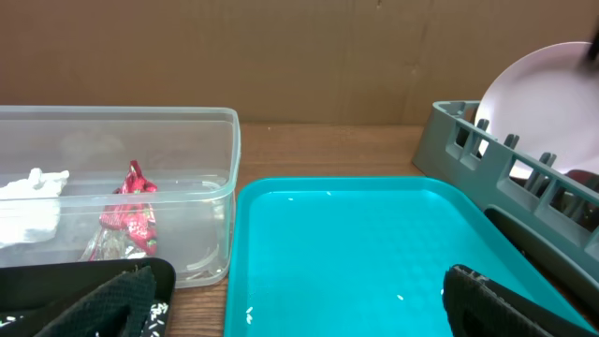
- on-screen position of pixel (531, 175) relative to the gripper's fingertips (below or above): above
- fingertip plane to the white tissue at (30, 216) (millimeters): 105
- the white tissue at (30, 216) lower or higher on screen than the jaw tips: higher
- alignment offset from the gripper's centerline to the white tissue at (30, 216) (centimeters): left 19.1, down 5.1
